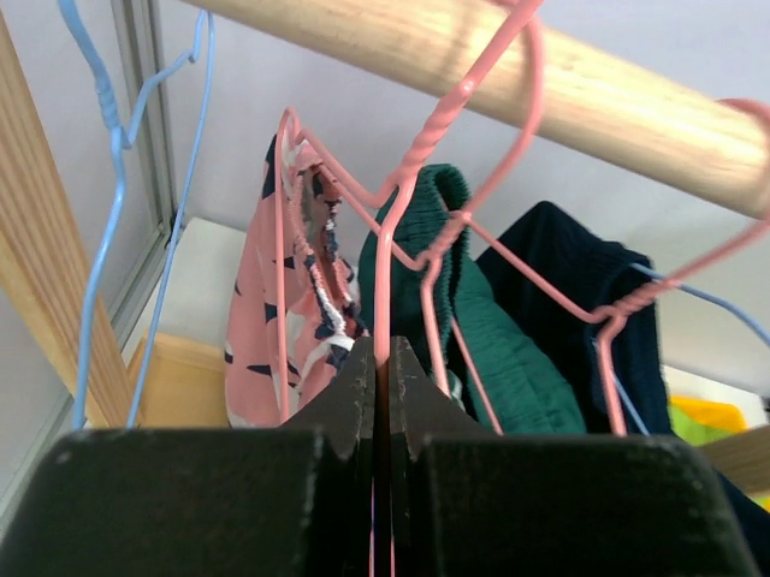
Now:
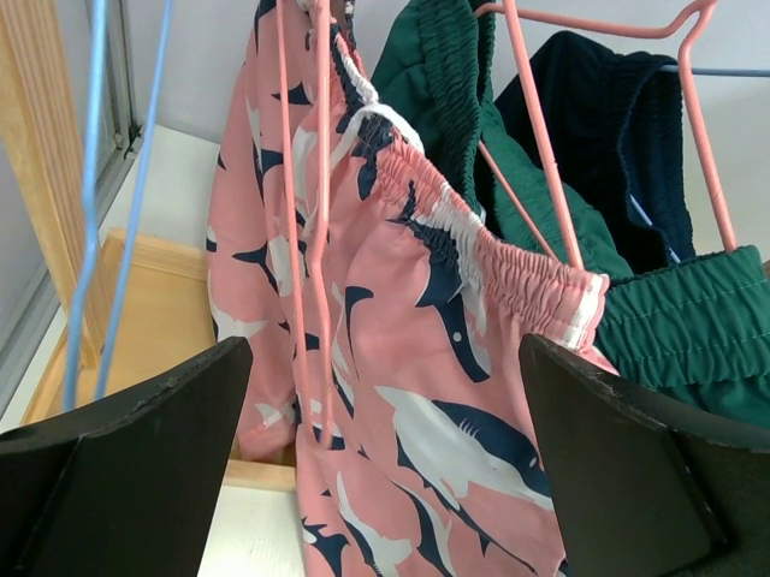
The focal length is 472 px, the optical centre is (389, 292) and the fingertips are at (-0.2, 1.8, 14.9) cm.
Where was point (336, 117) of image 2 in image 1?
[315, 323]
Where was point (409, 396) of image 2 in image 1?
out of view
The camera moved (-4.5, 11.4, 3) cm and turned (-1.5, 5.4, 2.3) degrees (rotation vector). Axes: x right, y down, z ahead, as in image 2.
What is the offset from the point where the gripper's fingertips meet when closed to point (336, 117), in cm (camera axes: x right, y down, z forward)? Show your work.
Same point in image 1: (315, 323)
Lens distortion: small
Without the rotation = (315, 323) rotated by (1.5, -5.4, -2.3) degrees = (270, 315)
Parallax in y = 315 - 117 = 198 px
Pixels from centre = 315 - 292 = 23 px
Depth = (focal length · move down - pixels from centre · move ahead) / parallax = (472 · 11.4 - 23 · 3) / 198 = (5380.8 - 69) / 198 = 5311.8 / 198 = 26.8 cm
Right of the camera = (x - centre x) · depth / focal length = (336 - 389) · 26.8 / 472 = -3.0 cm
Down from the camera = (y - centre y) · depth / focal length = (117 - 292) · 26.8 / 472 = -9.9 cm
From the fingertips = (right, down, depth) - fingertips = (-3.0, -9.9, 26.8) - (-0.2, 1.8, 14.9) = (-2.8, -11.7, 11.9) cm
Between the fingers? no
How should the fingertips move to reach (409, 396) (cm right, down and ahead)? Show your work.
Same point in image 1: out of view, so can't triangulate
Depth by eye ≈ 22.5 cm
Right of the camera = (x - centre x) · depth / focal length = (409 - 389) · 22.5 / 472 = 1.0 cm
Down from the camera = (y - centre y) · depth / focal length = (396 - 292) · 22.5 / 472 = 5.0 cm
From the fingertips = (right, down, depth) - fingertips = (1.0, 5.0, 22.5) - (-0.2, 1.8, 14.9) = (1.2, 3.2, 7.6) cm
Between the fingers? no
